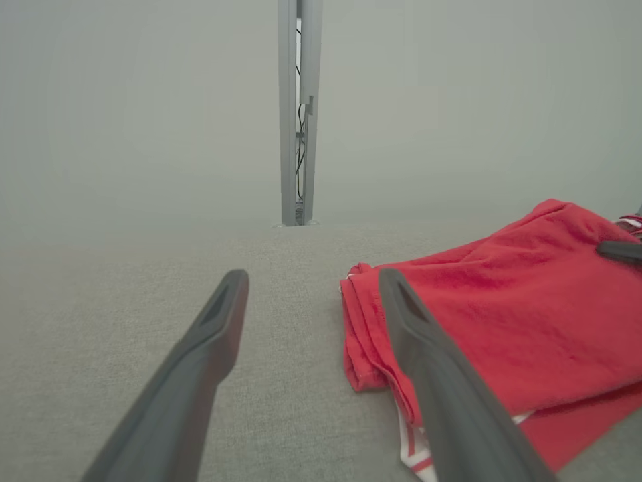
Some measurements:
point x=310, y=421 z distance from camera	19 centimeters
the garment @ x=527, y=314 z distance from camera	22 centimeters
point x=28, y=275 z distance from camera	32 centimeters
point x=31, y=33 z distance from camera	45 centimeters
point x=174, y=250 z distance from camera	37 centimeters
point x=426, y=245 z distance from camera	39 centimeters
